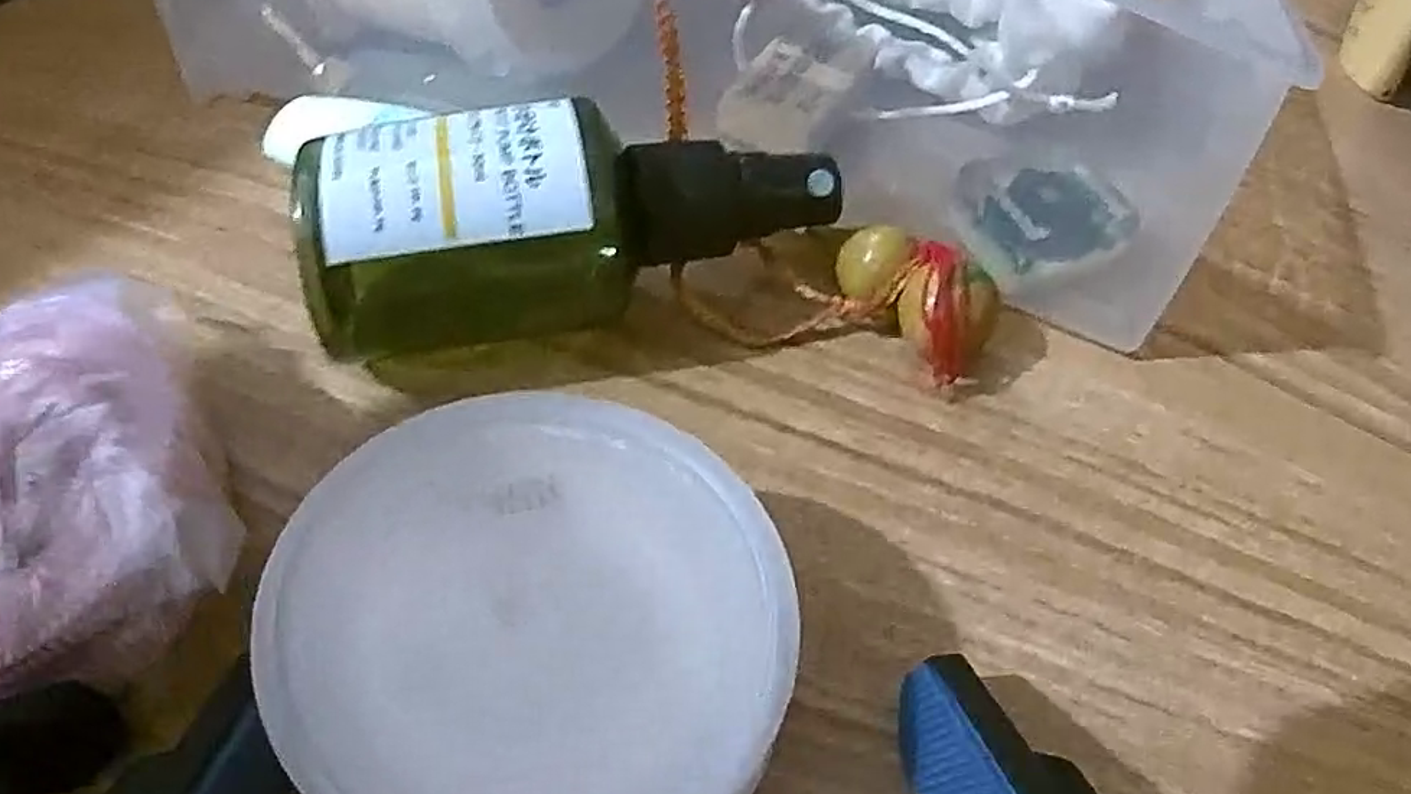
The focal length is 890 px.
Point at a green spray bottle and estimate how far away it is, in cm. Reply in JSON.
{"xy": [518, 218], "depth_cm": 13.2}
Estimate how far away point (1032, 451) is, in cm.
14.4
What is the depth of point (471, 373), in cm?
15.9
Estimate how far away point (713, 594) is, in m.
0.10
